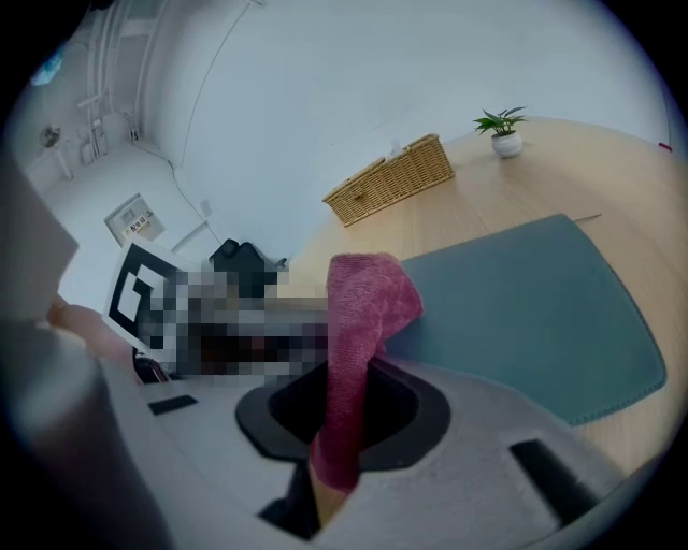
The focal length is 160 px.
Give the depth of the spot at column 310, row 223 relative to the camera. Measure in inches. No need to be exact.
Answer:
Estimated at 48 inches.
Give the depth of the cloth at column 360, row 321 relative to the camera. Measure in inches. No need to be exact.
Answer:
Estimated at 4 inches.
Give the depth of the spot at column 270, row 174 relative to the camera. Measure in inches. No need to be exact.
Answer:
Estimated at 40 inches.
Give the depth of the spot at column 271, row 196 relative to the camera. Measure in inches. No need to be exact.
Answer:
Estimated at 45 inches.
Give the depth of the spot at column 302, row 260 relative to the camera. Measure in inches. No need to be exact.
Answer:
Estimated at 19 inches.
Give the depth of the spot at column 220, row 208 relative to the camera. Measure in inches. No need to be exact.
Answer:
Estimated at 56 inches.
